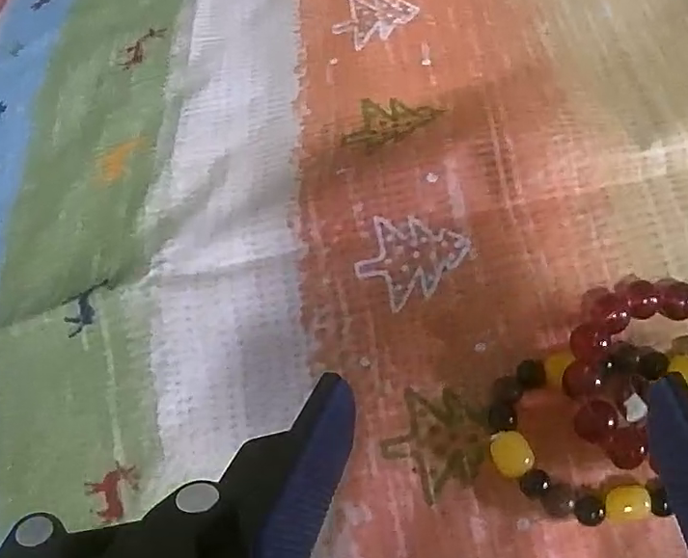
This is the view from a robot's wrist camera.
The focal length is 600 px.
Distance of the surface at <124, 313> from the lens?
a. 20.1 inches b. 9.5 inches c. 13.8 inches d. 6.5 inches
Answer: b
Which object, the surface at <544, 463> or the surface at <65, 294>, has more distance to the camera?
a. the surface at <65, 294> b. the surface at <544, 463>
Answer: a
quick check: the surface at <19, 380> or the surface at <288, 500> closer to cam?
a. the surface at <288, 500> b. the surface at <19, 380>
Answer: a
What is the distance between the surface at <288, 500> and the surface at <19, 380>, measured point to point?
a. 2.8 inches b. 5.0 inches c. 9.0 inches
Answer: c
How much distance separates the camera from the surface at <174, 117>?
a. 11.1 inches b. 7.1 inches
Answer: a
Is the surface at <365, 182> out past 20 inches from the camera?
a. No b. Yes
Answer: a
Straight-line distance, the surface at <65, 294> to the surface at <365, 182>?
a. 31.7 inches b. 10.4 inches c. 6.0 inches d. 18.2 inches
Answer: c
